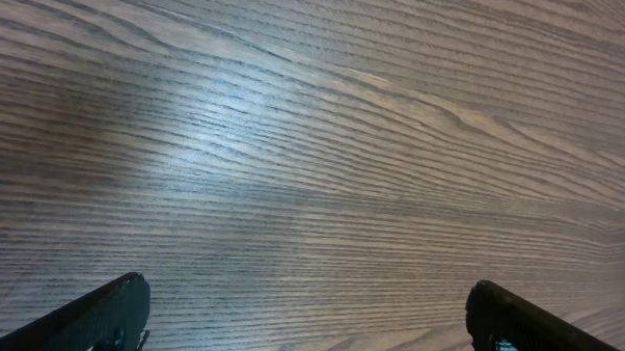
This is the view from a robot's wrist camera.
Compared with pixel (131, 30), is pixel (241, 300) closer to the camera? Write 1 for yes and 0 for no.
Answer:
0
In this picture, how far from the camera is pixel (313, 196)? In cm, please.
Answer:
19.4 cm.
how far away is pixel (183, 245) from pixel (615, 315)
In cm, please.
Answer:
48.0 cm.
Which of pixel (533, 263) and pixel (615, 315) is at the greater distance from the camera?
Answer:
Pixel (615, 315).
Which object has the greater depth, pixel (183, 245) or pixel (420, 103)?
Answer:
Pixel (420, 103).
